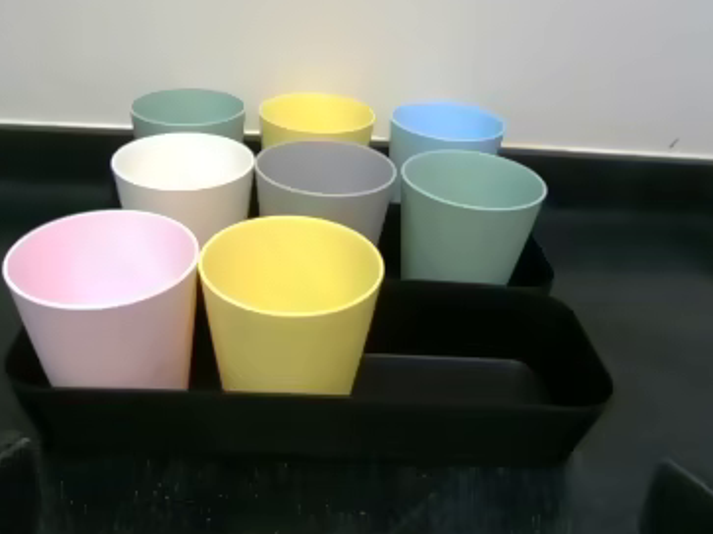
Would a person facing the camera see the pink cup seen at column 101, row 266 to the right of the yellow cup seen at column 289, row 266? yes
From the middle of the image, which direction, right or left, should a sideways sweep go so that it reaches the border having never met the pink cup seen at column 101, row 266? right
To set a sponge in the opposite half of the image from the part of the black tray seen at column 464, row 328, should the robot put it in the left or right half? left
